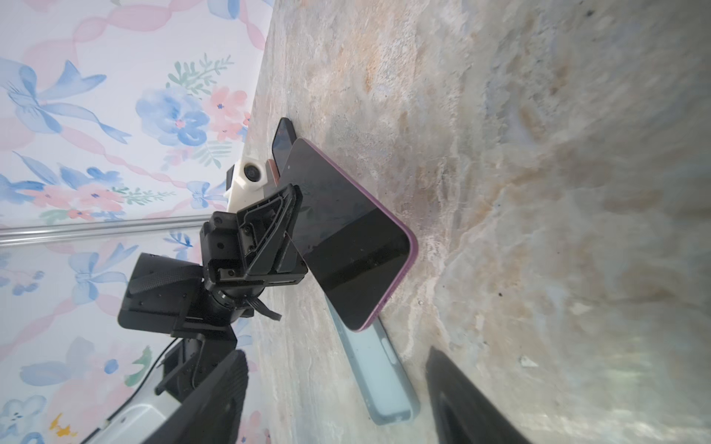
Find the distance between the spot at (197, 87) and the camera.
51.0 centimeters
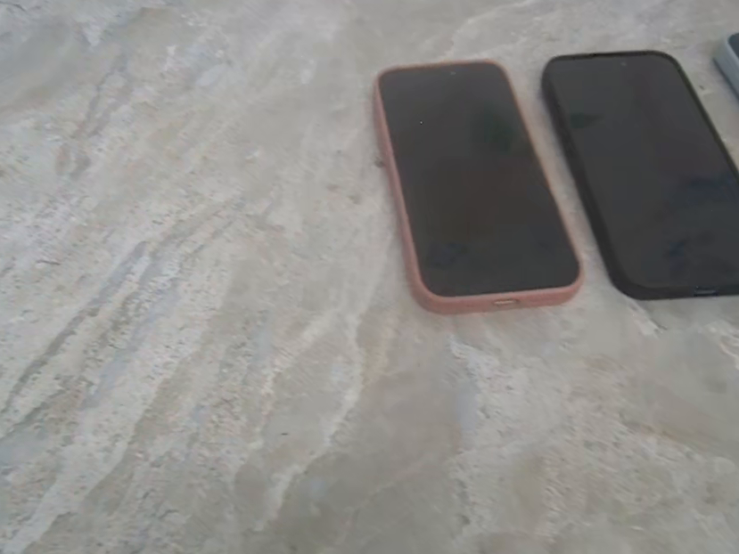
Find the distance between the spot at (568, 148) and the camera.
31.9 centimeters
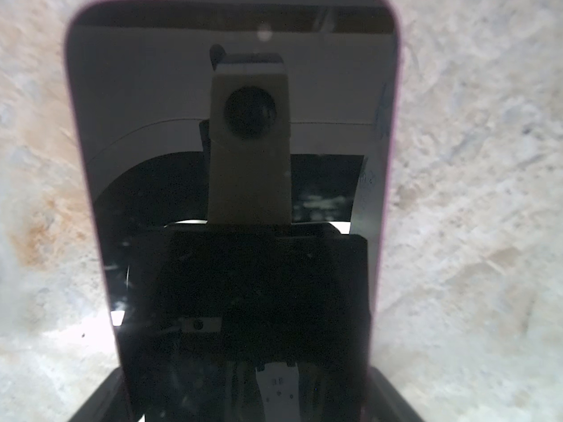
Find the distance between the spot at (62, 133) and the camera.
7.1 centimeters
